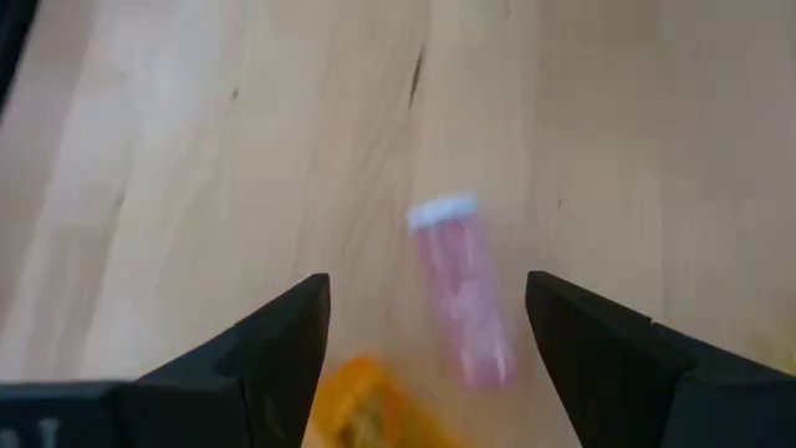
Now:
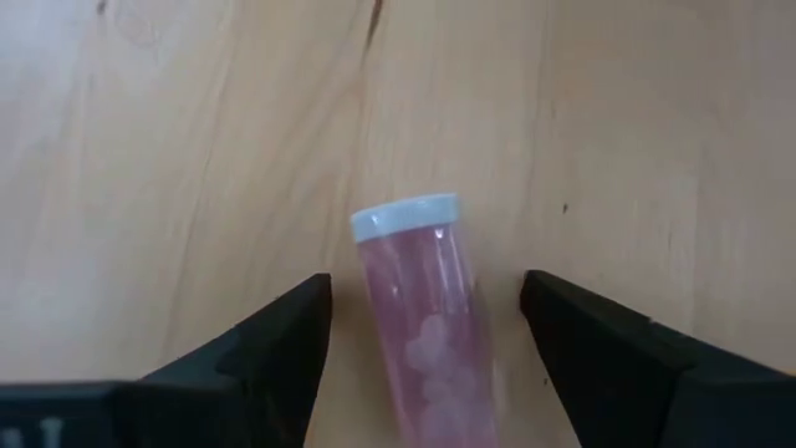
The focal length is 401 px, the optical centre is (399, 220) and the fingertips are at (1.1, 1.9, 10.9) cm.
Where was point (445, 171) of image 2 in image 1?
[471, 181]
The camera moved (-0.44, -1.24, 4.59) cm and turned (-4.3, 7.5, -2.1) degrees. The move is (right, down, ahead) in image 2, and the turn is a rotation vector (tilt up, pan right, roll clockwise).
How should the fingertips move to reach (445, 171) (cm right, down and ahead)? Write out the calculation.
Same point in image 1: (471, 181)
Lens distortion: small
Without the rotation = (471, 181) rotated by (4.3, -7.5, 2.1) degrees = (420, 153)
Shift in x = 420 − 445 = -25 px
Pixels from centre = 420 − 399 = 21 px
Depth = (focal length × move right − pixels from centre × move ahead) / shift = (401 × (-0.44) − 21 × 4.59) / (-25) = (-176.44 − 96.39) / (-25) = -272.83 / (-25) = 10.9 cm
Right of the camera = (x − centre x) × depth / focal length = (445 − 399) × 10.9 / 401 = 1.3 cm
Down from the camera = (y − centre y) × depth / focal length = (171 − 220) × 10.9 / 401 = -1.3 cm
Offset = (right, down, depth) − fingertips = (1.3, -1.3, 10.9) − (1.1, 1.9, 10.9) = (0.2, -3.2, 0.0) cm
Would the fingertips close on that exact spot? no
